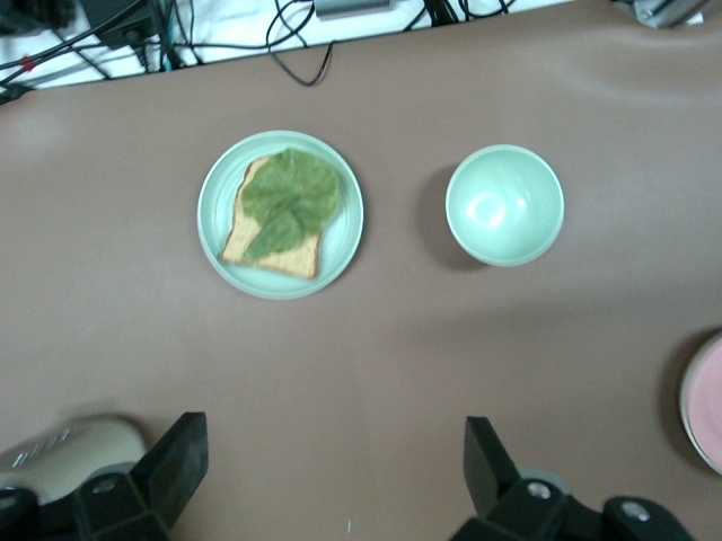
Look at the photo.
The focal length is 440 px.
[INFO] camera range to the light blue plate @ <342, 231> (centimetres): 54
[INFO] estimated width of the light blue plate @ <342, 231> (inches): 8
